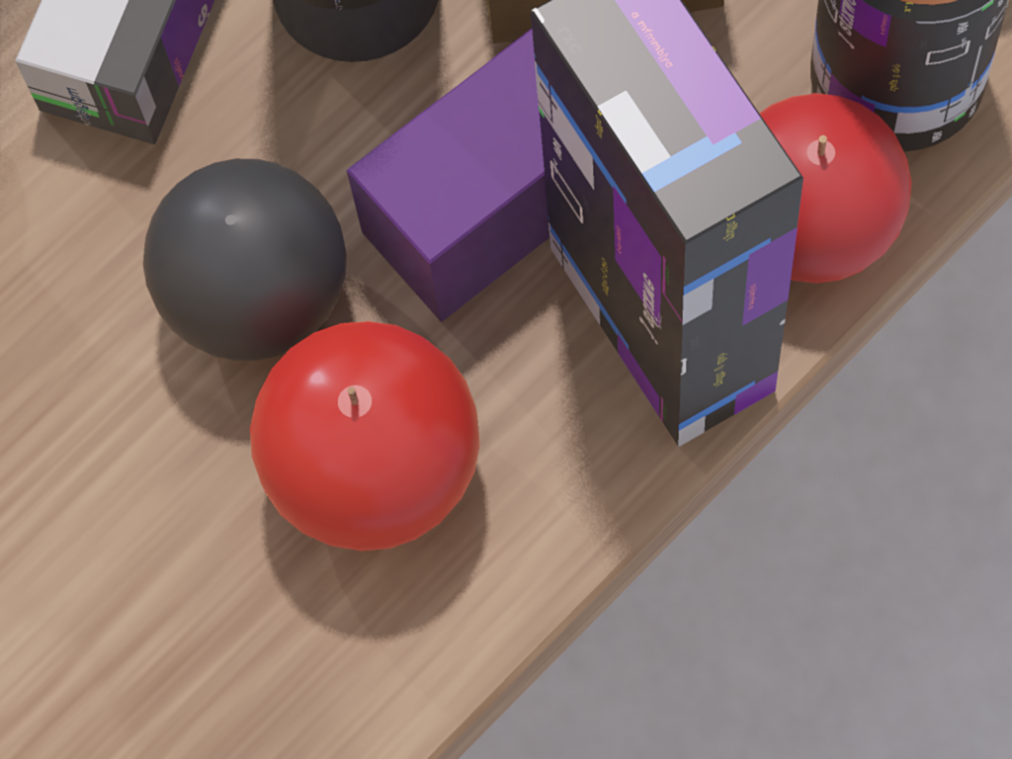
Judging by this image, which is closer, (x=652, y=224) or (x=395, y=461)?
(x=652, y=224)

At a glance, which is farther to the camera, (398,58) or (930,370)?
(930,370)

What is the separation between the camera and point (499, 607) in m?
0.898

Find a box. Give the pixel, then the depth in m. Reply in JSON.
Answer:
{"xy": [666, 203], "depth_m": 0.751}

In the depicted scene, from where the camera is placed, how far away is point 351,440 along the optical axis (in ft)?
2.787

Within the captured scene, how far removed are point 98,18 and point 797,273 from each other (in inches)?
9.87

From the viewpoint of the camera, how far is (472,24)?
0.970 m

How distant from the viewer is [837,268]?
897 millimetres

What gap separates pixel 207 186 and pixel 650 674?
3.205ft

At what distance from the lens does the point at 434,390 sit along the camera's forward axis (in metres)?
0.860

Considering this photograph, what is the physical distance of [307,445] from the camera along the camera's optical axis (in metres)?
0.853

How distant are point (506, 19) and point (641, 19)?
7.28 inches

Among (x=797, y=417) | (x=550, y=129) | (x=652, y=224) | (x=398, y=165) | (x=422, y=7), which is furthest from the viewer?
(x=797, y=417)

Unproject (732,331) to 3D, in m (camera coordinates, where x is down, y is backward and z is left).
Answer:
(-0.015, -0.837, -0.069)

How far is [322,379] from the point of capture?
85.7 cm

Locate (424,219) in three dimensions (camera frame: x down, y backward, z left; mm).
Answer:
(-51, -886, 26)

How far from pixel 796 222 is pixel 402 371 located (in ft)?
0.473

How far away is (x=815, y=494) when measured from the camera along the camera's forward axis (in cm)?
184.4
